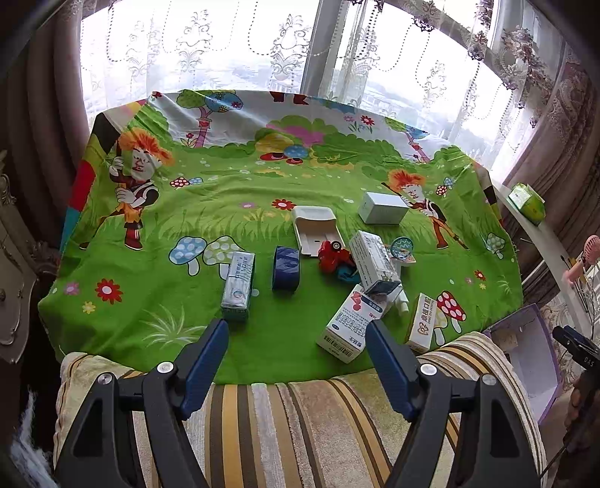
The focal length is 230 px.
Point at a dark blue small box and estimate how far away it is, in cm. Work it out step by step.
Location: (286, 268)
Endpoints: (284, 292), (288, 247)
Size in pixels = √((288 − 284)² + (292 − 247)²) = 45 px
True size ≈ 5.4 cm
Distance from the camera = focal length × true size ÷ size in pixels = 230 × 5.4 ÷ 45 = 27.6 cm
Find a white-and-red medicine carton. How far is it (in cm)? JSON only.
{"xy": [351, 325], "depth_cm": 20.6}
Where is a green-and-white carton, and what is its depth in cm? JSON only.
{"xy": [239, 285], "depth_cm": 22.2}
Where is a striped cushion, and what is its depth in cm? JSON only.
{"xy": [300, 424], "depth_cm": 12.4}
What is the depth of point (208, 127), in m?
0.44
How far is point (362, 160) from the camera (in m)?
0.53
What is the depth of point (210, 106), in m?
0.45
